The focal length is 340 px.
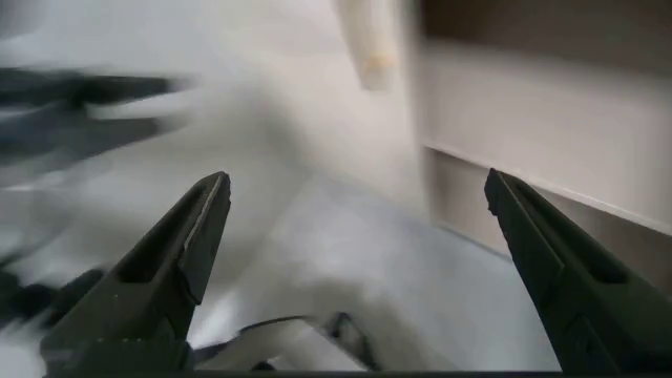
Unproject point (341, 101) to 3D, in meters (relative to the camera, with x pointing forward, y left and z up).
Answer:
(0.558, -0.011, 0.139)

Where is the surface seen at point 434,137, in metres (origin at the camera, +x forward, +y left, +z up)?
(0.563, -0.162, 0.082)

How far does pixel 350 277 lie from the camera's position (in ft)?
2.962

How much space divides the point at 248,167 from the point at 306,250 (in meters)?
0.289

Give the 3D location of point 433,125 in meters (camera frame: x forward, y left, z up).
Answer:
(0.573, -0.163, 0.103)

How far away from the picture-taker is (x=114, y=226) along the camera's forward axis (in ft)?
2.331

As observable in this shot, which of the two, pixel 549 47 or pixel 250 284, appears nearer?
pixel 549 47

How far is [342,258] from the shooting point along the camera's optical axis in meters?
0.934

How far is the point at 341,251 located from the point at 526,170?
561 mm

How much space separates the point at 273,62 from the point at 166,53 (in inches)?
8.26

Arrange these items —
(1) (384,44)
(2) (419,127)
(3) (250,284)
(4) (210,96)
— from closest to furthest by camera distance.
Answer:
(1) (384,44)
(2) (419,127)
(4) (210,96)
(3) (250,284)

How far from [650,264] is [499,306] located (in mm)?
285

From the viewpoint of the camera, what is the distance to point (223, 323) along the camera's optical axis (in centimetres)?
99.4

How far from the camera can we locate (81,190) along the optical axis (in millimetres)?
638

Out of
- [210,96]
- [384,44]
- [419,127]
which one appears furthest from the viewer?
[210,96]

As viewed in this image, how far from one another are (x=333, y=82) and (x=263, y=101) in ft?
1.076

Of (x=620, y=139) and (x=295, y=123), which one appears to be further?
(x=295, y=123)

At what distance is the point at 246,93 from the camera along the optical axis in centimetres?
77.4

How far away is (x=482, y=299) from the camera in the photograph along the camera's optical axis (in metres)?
0.777

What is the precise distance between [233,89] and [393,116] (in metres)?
0.406

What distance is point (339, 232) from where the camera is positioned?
974 mm

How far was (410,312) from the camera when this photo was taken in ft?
2.671
